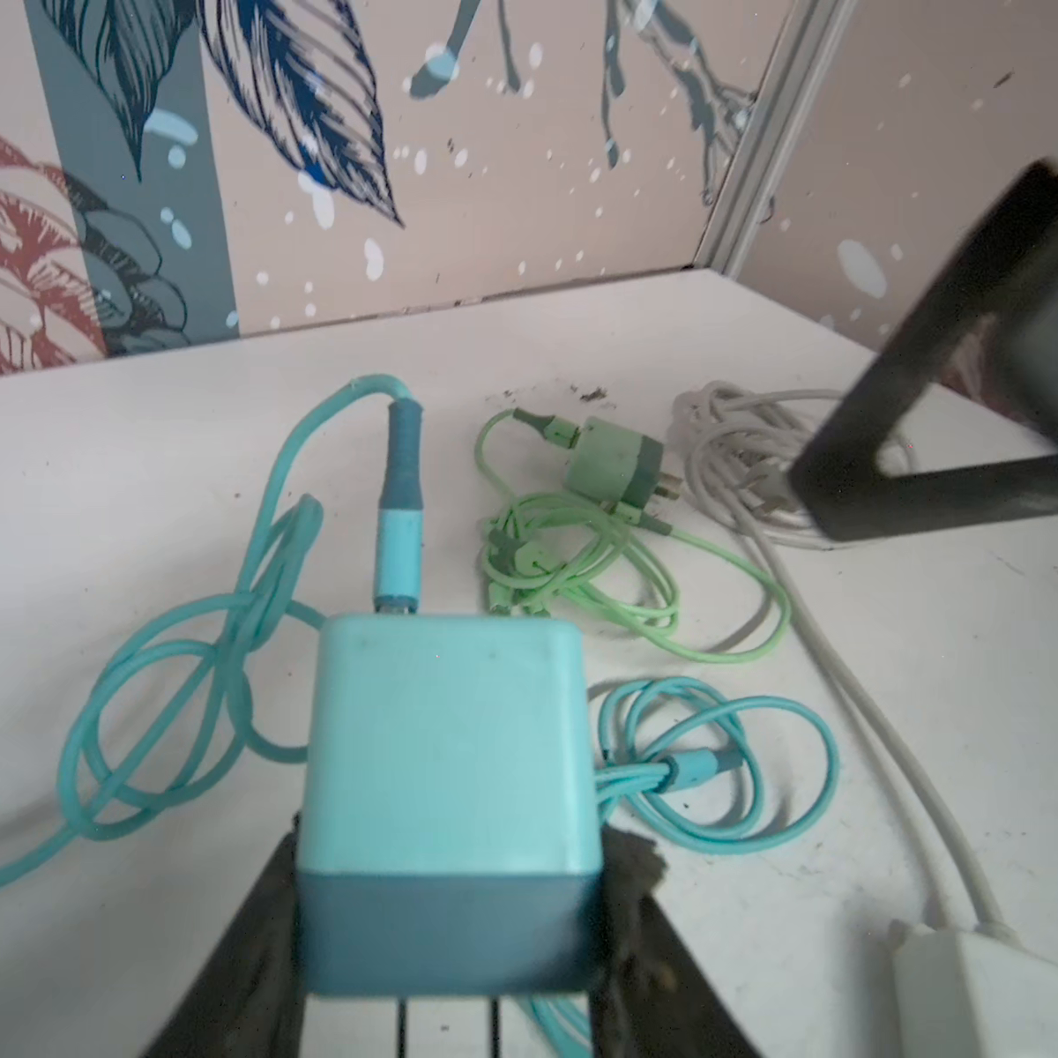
Input: For a two-finger grasp, how wide is the teal charger? (Unit: inches)
Output: Around 1.5 inches
Input: Give the depth of the teal charger relative to the camera. (Unit: inches)
Output: Around 3.0 inches
